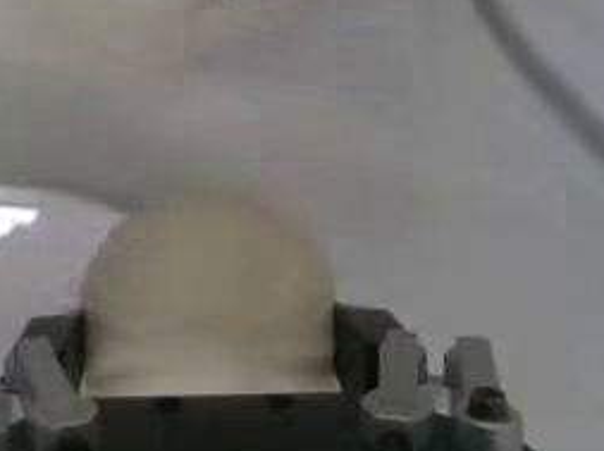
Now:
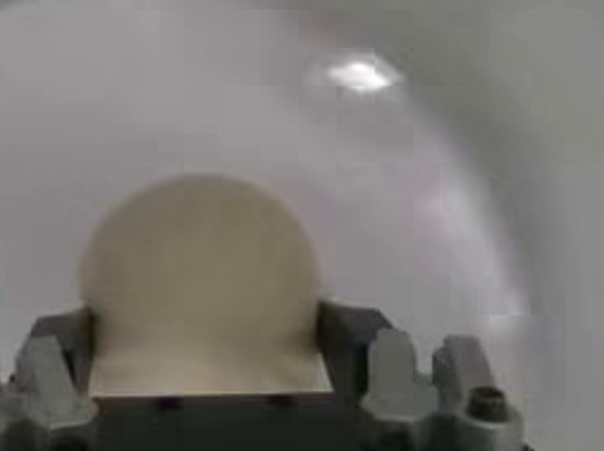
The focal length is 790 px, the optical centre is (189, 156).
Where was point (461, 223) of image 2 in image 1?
hidden
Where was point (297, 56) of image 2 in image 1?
[35, 232]
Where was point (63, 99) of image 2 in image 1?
out of view
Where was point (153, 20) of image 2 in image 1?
out of view
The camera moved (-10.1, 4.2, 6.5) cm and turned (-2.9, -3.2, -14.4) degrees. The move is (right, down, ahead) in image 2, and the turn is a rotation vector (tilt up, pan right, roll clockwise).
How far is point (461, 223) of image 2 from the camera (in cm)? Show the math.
Same point in image 1: hidden, so can't triangulate
Estimated depth ≈ 33.0 cm
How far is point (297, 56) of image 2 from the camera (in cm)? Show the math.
Same point in image 1: (35, 232)
Lens distortion: small
With the camera's turn undone = (35, 232) rotated by (2.9, 3.2, 14.4) degrees = (71, 157)
Disparity in x = 71 - 297 = -226 px
Pixels from centre = 71 - 189 = -118 px
Depth = (focal length · move right - pixels from centre · move ahead) / disparity = (790 · (-10.1) - (-118) · 6.5) / (-226) = (-7979 - (-767)) / (-226) = -7212 / (-226) = 31.9 cm
